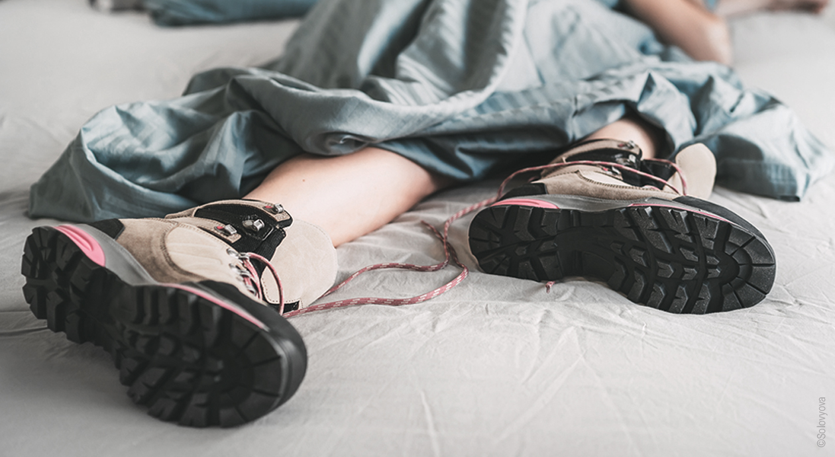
How far apart are point [615, 289] and point [665, 350] in real space, point to point?
1) 3.0 inches 2) 2.0 inches 3) 4.4 inches

3) 4.4 inches

Looking from the camera, how much further away is point [365, 11] than the black rubber sole seen at [629, 252]?
1) 12.3 inches 2) 6.8 inches

1) 12.3 inches

So how far away from us is point [665, 350] in this picture?
1) 23.4 inches 2) 11.5 inches 3) 5.7 inches 4) 2.8 inches

1) 23.4 inches

